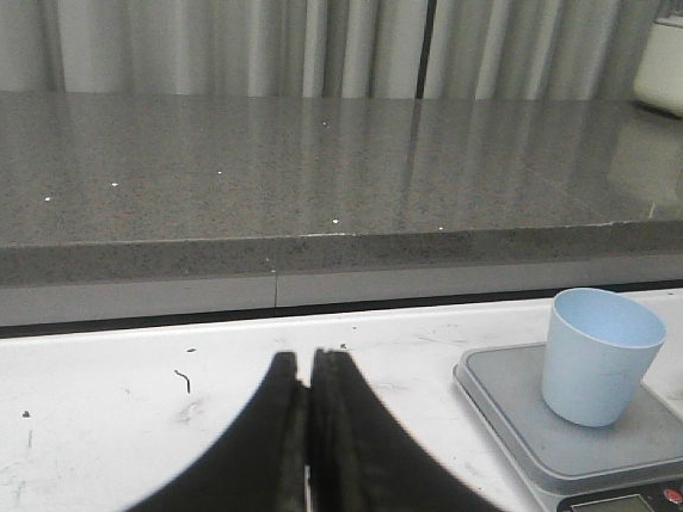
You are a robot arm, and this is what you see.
In the real world, the longest dimension of the cup is about 102mm.
distance from the cup at (598, 366) to the scale at (615, 486) is roughly 85mm
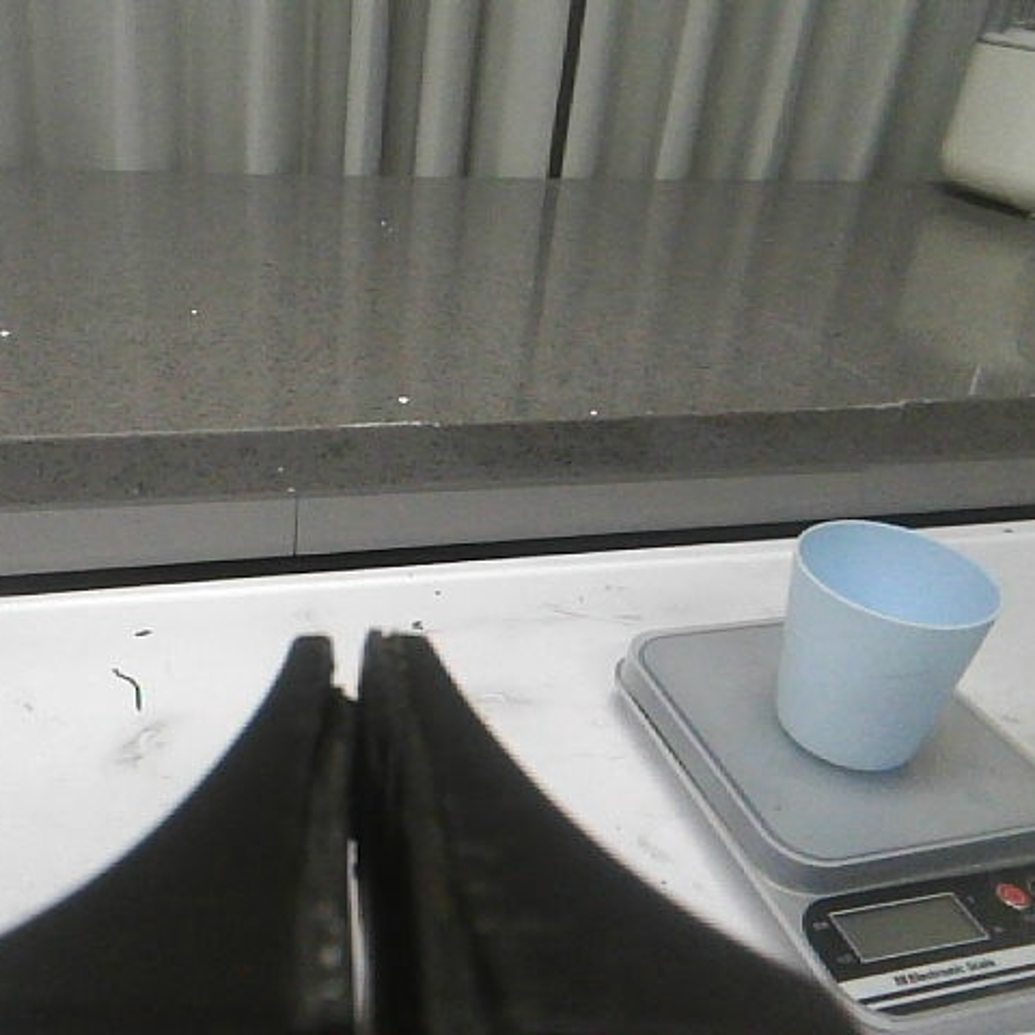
distance from the scale at (908, 878) to the cup at (865, 678) is roughly 79mm
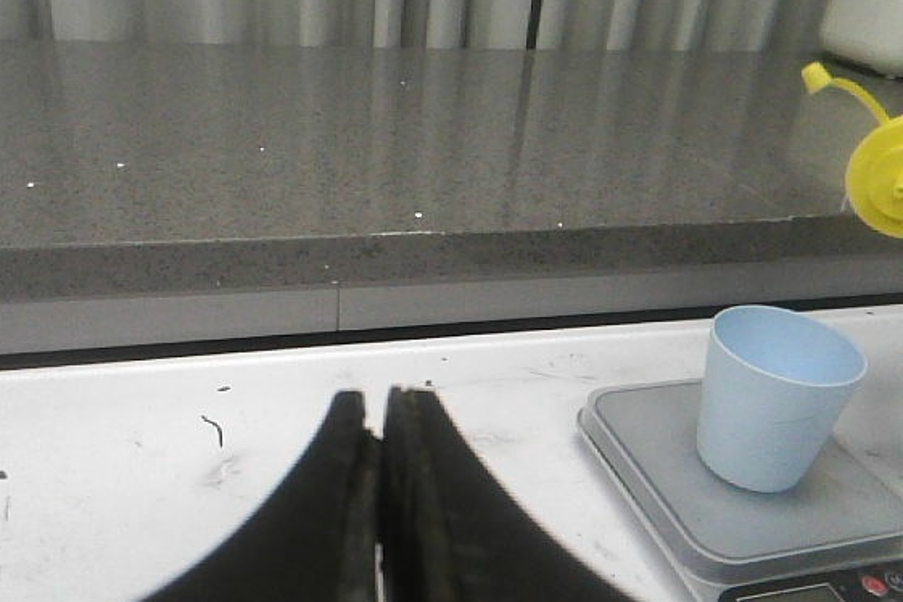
distance from the scale at (794, 572) to the cup at (758, 403) is roughly 89mm
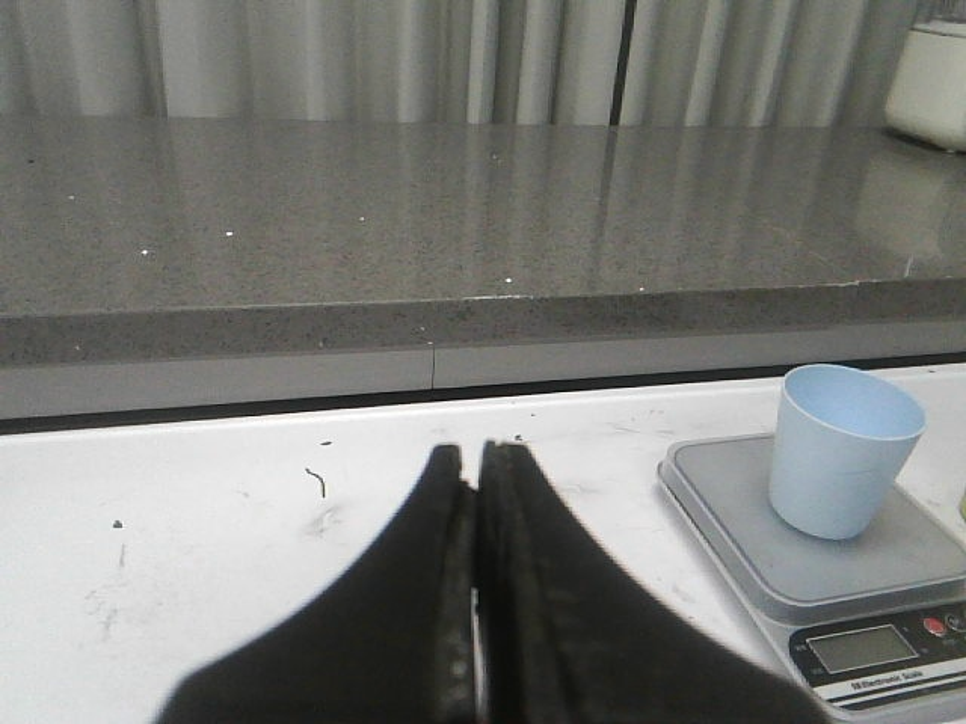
distance from the cup at (856, 463) to the scale at (861, 614) is roughly 85mm
